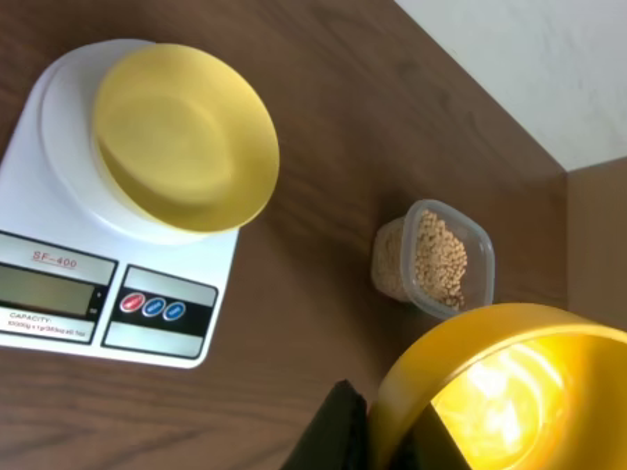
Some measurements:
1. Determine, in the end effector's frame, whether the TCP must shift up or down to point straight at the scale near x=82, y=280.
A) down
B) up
A)
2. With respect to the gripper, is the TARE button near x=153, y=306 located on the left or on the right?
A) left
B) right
A)
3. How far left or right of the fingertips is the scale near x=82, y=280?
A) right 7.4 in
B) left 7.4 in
B)
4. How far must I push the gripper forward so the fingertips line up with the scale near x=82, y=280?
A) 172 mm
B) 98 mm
A)
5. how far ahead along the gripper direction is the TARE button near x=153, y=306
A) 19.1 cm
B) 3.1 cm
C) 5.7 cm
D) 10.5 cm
A)
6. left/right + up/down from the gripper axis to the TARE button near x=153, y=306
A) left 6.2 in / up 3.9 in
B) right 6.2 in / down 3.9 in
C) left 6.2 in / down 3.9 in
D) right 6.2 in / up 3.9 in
C)
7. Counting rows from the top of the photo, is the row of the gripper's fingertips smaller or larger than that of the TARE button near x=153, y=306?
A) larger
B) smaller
A)
